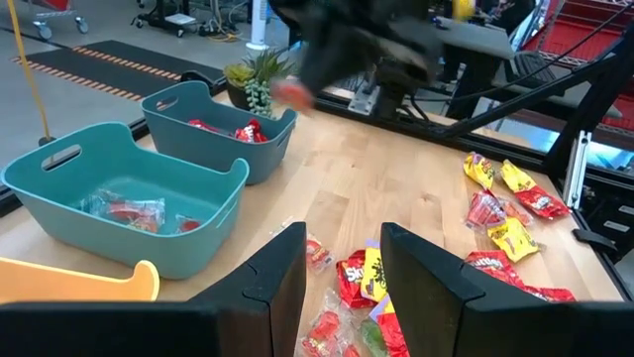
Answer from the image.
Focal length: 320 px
In a mirror-image copy of this picture, where would the yellow packet at column 509, row 236 be relative to the red packet at column 349, row 267: right or left?
left
If a detector's box slid from the red packet at column 349, row 267 onto the yellow packet at column 509, row 236 by mistake, did it slide right or left?
right
If you stood behind the camera looking the way it points, which hand would be on the side of the teal bin at column 111, row 165: left or right?
left
